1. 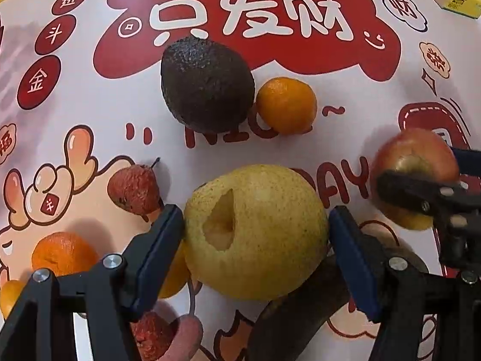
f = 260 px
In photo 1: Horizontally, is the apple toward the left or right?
right

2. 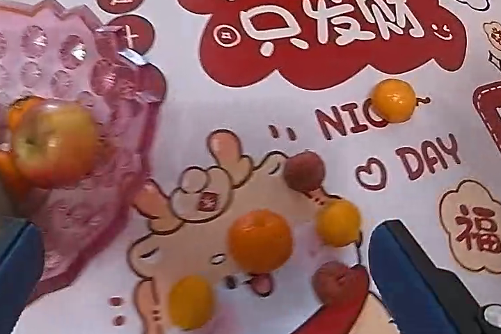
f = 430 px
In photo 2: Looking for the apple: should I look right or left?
left

